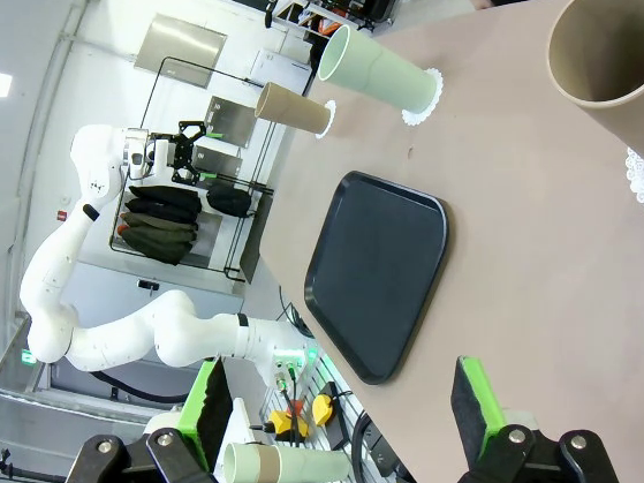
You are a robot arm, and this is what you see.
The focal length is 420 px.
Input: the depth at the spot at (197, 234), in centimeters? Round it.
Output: 439 cm from the camera.
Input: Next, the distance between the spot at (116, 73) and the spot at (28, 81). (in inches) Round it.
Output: Around 38 in, point to point.
